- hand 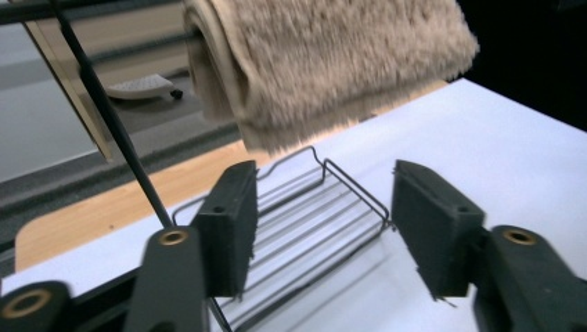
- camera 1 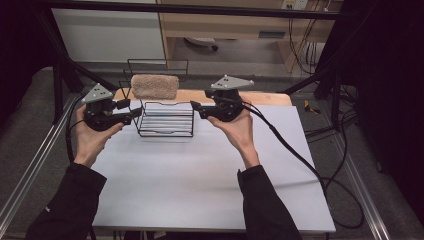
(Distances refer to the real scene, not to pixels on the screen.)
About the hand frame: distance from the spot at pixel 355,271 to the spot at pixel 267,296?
About 10 cm apart.

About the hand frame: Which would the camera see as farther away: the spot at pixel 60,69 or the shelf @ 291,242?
I'd go with the spot at pixel 60,69.

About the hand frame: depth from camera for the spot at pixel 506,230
I'd say 7 cm.

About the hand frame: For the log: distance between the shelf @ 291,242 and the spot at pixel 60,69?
They're about 121 cm apart.

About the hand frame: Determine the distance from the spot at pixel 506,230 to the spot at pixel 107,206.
~46 cm

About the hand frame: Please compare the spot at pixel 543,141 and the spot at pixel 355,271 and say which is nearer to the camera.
The spot at pixel 355,271 is closer to the camera.

